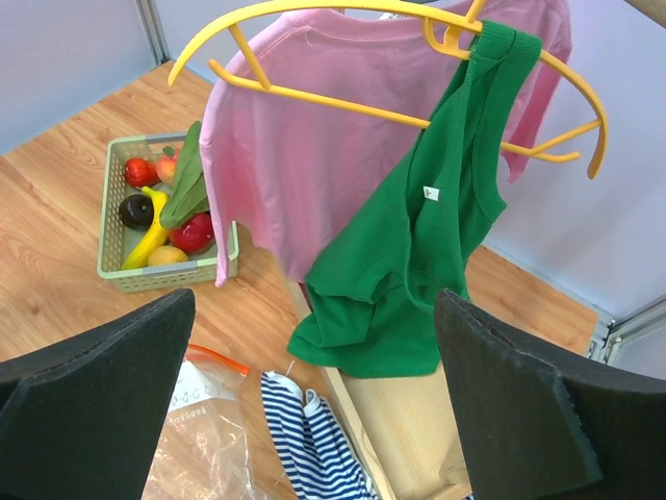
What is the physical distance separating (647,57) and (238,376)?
25.60 inches

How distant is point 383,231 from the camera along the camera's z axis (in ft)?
1.428

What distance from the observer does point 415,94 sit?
15.46 inches

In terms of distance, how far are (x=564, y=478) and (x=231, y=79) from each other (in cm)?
31.1

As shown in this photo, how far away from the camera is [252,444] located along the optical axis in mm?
567

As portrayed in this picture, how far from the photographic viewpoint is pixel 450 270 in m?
0.401

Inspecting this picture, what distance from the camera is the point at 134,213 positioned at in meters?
0.691

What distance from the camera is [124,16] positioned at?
0.916 meters

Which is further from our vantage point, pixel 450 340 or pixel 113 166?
pixel 113 166

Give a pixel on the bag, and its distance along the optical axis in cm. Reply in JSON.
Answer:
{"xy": [208, 443], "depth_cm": 49.3}

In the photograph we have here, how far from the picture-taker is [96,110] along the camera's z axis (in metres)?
0.896

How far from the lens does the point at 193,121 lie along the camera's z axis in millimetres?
905

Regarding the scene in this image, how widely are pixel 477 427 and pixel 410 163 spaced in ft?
0.949

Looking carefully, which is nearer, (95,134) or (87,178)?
(87,178)

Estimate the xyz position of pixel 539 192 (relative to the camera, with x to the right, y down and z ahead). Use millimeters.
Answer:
(345, -91, 663)

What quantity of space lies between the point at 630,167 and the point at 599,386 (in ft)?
2.077

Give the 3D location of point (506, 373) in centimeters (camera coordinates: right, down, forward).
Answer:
(4.0, 2.8, 9.0)

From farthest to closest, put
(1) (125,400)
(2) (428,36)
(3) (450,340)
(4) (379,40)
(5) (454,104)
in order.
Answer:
(4) (379,40) → (5) (454,104) → (2) (428,36) → (3) (450,340) → (1) (125,400)
